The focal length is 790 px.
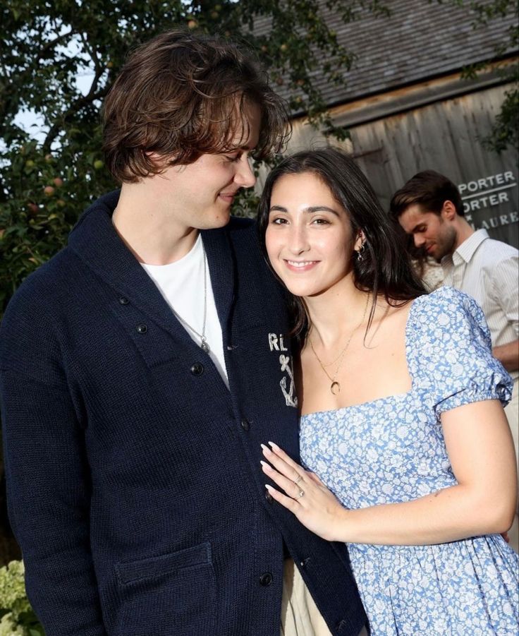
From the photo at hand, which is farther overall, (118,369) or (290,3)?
(290,3)

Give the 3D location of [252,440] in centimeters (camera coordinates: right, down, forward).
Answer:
(-2, 35, 226)

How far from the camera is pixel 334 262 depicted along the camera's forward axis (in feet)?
8.46

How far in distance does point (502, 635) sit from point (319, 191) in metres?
1.44

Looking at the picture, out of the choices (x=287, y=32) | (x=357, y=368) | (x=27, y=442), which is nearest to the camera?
(x=27, y=442)

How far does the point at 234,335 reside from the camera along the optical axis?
240 cm

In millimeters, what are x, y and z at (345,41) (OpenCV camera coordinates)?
(1184, -3790, 10891)

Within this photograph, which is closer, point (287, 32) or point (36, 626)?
point (36, 626)

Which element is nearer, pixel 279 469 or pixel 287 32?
pixel 279 469

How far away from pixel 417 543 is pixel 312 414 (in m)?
0.52

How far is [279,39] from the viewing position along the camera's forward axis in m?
5.35

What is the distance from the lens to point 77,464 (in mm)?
2100

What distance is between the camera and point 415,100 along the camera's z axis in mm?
10109

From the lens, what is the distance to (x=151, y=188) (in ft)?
7.77

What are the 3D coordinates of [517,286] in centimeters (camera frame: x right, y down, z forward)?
(139, -17, 427)

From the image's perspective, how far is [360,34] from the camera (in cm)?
1096

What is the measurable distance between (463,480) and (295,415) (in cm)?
57

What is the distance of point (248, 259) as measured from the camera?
2.71m

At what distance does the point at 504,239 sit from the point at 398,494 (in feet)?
28.2

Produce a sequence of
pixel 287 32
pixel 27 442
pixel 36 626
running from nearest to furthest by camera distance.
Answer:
pixel 27 442 < pixel 36 626 < pixel 287 32

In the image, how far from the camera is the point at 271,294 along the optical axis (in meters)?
2.70

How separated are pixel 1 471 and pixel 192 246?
8.36 feet

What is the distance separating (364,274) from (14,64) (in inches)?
114
